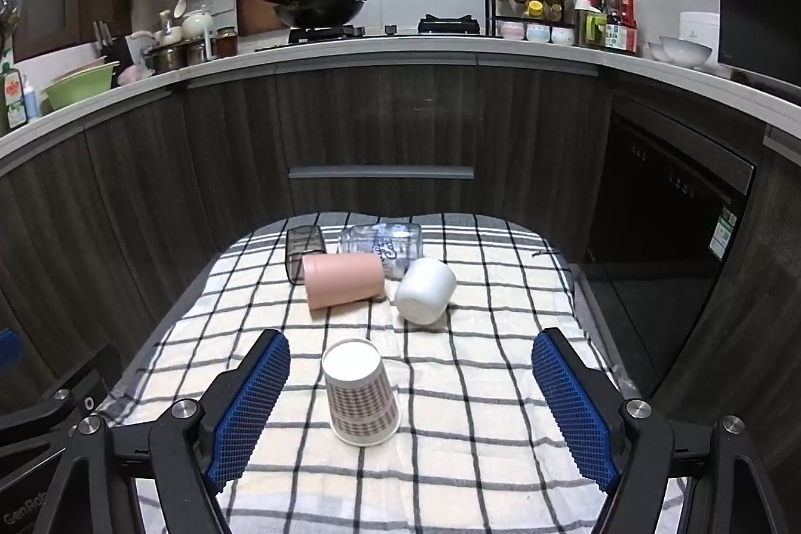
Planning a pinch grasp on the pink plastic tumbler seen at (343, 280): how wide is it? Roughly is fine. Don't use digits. sixty-nine millimetres
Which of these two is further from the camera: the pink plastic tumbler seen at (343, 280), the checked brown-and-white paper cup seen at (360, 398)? the pink plastic tumbler
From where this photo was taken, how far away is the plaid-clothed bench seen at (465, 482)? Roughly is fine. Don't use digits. two hundred seventy-three millimetres
